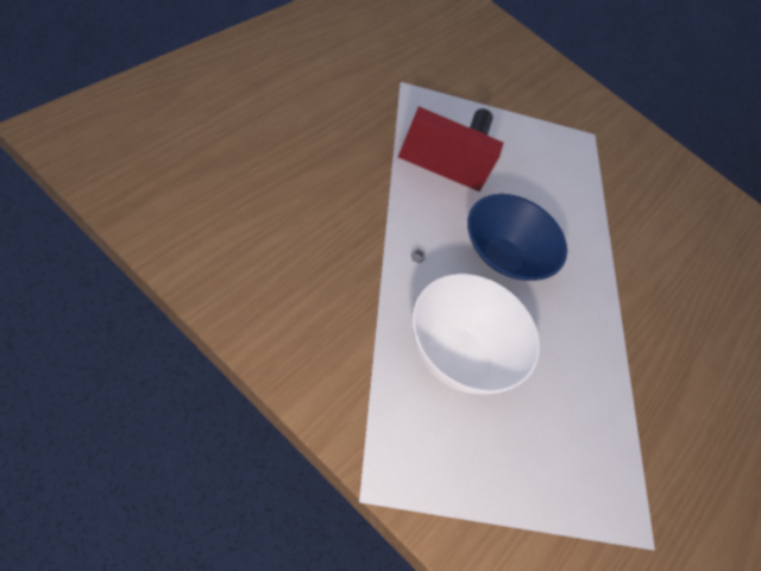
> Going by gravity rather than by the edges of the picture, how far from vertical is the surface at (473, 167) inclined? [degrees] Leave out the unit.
0
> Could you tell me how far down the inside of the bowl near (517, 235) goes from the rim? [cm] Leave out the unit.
4.2
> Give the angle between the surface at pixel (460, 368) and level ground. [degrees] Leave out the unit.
0
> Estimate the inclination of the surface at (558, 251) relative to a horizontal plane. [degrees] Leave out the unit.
53
